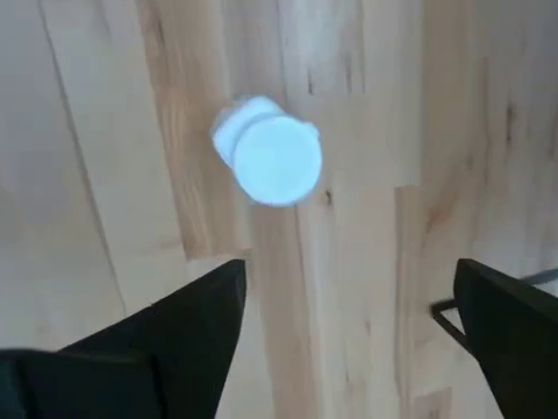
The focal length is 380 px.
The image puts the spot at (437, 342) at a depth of 0.330 m.
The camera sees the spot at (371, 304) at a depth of 0.299 m.
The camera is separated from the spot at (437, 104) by 0.259 m.
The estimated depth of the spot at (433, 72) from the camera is 0.251 m.
